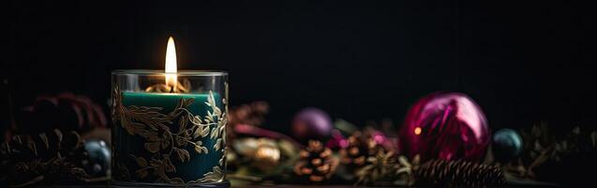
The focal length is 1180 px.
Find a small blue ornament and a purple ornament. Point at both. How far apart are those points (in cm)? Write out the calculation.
Small blue ornament: pixel (97, 157), depth ≈ 86.9 cm
Purple ornament: pixel (445, 129), depth ≈ 87.5 cm
Offset across the image ≈ 25.9 cm
Depth offset = 87.5 − 86.9 = 0.6 cm
Distance = √(offset across the image² + depth offset²) = √(25.9² + 0.6²) = 25.9 cm
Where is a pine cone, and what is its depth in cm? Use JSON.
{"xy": [316, 163], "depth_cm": 89.1}
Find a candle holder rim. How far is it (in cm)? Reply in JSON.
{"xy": [165, 73], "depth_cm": 78.0}
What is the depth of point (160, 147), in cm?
77.9
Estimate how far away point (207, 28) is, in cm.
110.6
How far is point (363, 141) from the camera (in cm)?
95.1
